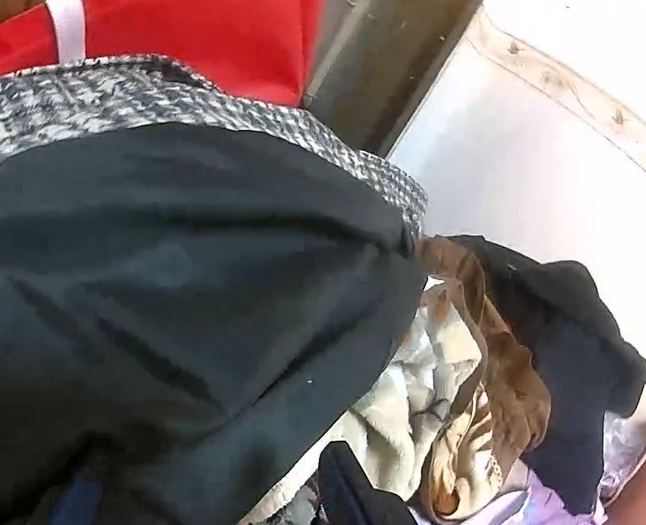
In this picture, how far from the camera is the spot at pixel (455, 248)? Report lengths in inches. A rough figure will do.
23 in.
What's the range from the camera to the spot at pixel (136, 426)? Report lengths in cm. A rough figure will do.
12 cm.
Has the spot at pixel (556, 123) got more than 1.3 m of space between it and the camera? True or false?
False.
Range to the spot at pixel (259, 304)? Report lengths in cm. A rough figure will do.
17 cm.
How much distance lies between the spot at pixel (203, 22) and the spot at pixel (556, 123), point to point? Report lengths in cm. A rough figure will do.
82 cm.
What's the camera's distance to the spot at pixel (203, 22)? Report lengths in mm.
395 mm.
